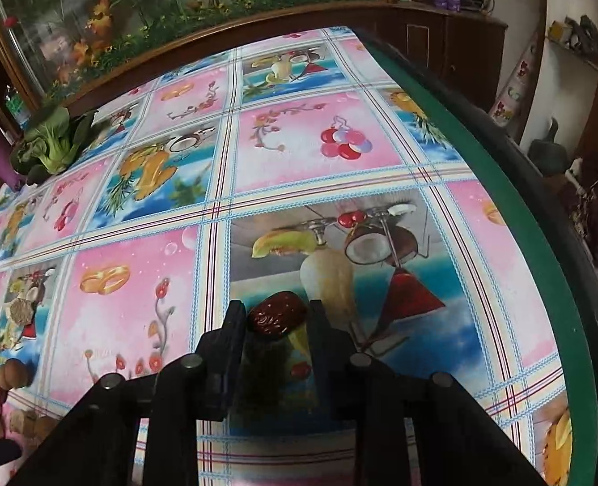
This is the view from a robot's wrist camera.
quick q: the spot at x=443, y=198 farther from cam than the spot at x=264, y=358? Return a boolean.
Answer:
true
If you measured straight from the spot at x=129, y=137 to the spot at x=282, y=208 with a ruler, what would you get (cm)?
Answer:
~25.7 centimetres
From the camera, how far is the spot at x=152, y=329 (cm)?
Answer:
~13.2 centimetres
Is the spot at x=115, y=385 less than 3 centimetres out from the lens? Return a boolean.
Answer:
false
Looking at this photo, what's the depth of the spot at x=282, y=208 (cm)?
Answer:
~16.7 centimetres
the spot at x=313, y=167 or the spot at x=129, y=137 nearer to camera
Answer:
the spot at x=313, y=167
